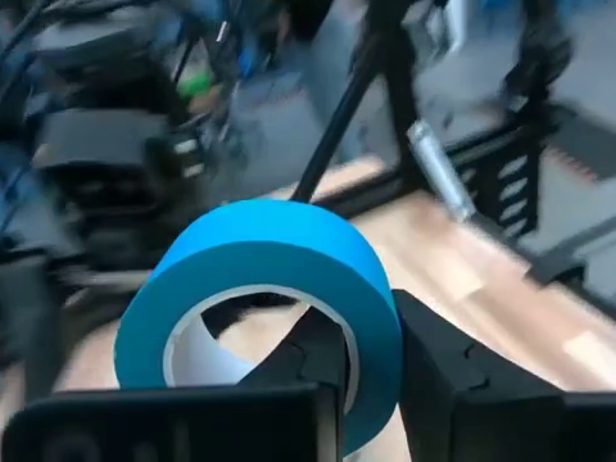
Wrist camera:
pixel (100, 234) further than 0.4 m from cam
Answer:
no
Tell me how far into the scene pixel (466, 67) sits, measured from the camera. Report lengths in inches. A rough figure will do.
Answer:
Approximately 128 in.
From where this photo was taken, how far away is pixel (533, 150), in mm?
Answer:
About 655 mm from the camera.
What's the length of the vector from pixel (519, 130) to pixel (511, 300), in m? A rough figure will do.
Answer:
Somewhere around 0.37 m.
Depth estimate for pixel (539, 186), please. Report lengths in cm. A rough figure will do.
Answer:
Looks like 68 cm.
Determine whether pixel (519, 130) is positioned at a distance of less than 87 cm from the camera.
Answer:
yes
